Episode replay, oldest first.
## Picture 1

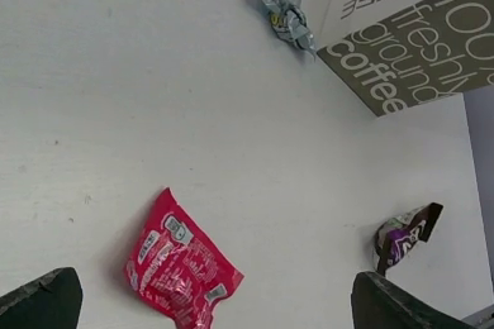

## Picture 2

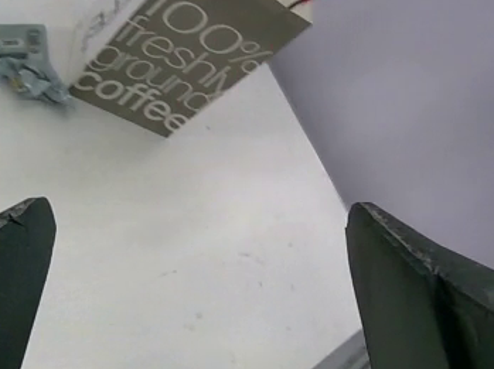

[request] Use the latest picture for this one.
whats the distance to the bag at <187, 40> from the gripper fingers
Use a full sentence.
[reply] Distance from the claw tips to the bag at <187, 40> is estimated at 37.3 cm.
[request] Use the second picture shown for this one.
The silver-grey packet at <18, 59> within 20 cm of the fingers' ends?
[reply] No
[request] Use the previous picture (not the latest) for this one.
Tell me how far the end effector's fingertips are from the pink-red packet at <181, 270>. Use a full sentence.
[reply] From the fingertips, the distance to the pink-red packet at <181, 270> comes to 24.4 cm.
